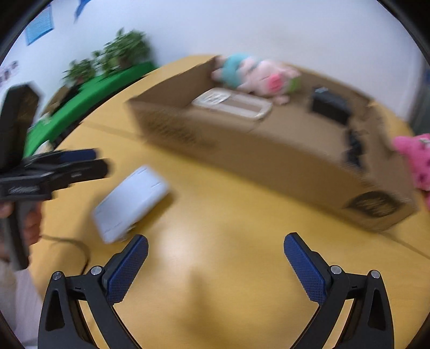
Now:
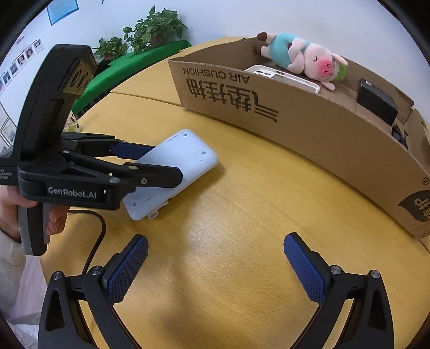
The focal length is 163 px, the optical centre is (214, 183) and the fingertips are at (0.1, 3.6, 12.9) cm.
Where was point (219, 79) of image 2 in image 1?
[166, 120]
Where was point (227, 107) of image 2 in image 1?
[178, 141]
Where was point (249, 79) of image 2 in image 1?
[188, 120]
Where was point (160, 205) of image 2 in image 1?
[129, 228]
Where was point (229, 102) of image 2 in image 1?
[177, 137]
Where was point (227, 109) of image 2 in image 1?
[178, 142]
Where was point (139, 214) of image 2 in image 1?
[112, 237]
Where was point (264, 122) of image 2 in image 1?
[210, 152]
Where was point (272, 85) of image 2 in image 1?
[207, 126]
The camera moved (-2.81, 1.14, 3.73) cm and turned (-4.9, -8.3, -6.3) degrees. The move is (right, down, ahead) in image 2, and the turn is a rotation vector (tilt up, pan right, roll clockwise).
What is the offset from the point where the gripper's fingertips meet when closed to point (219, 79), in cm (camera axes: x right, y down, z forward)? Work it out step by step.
Same point in image 1: (166, 120)
Lens distortion: too large to triangulate
Depth ≈ 15.5 cm
Right of the camera ≈ 0.7 cm
Down from the camera ≈ -11.6 cm
From the fingertips = (right, down, depth) - fingertips = (0.7, -11.6, 15.5) - (0.1, 3.6, 12.9) = (0.6, -15.2, 2.6) cm
If I closed now, would that point be between the fingertips? no
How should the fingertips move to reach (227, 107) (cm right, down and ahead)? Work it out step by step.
Same point in image 1: (178, 141)
Lens distortion: too large to triangulate
Depth ≈ 18.7 cm
Right of the camera ≈ 1.7 cm
Down from the camera ≈ -9.5 cm
From the fingertips = (right, down, depth) - fingertips = (1.7, -9.5, 18.7) - (0.1, 3.6, 12.9) = (1.6, -13.1, 5.8) cm
If I closed now, would that point be between the fingertips? no
